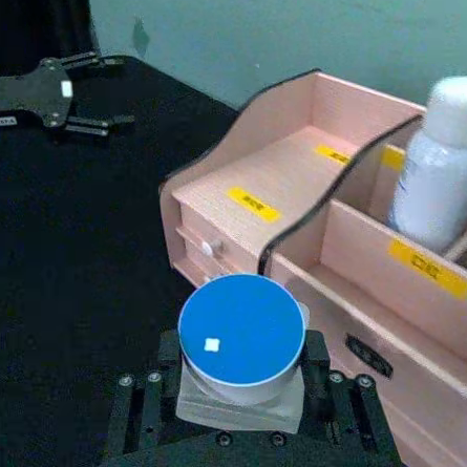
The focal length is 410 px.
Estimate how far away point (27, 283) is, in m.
0.375
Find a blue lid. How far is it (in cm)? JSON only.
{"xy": [240, 322], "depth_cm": 14.7}
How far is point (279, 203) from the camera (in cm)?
31.8
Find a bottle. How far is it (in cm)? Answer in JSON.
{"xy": [448, 157], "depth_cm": 22.1}
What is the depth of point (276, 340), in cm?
14.3
